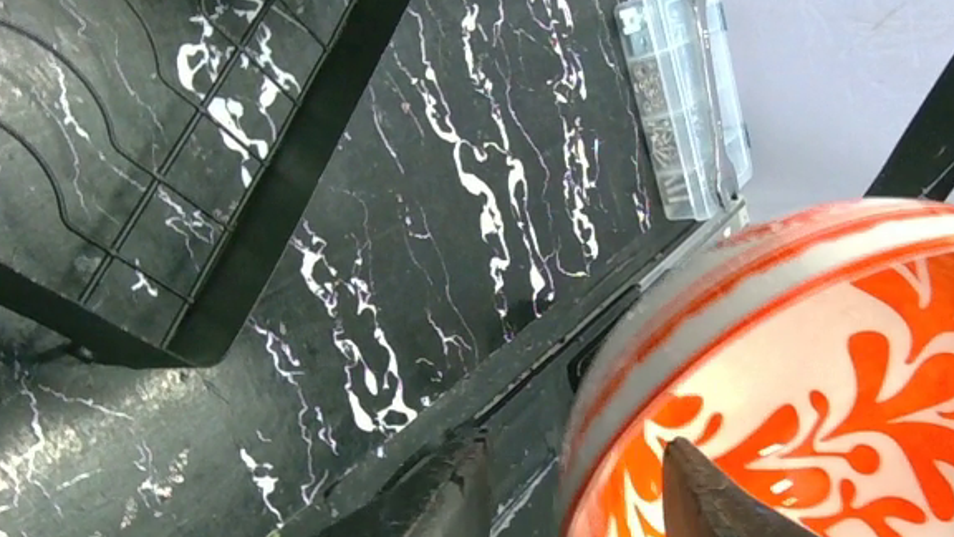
**In an upside-down mirrored copy of this picture, flipped only top to bottom, which half holds the small red-patterned bowl at (893, 348): right or left? Return JSON.**
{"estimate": "right"}

**If this photo were printed across a two-page spread, which page would the small red-patterned bowl at (893, 348) be on, right or left? Return JSON.**
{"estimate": "right"}

**Which way should the camera turn, left or right, for the dish rack at (131, 87) to still be visible after whatever is at the centre of the current view has left the frame? Return JSON.**
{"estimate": "left"}

**Is the dish rack at (131, 87) neither left of the centre nor in the exact middle of the photo? Return JSON.**
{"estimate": "no"}

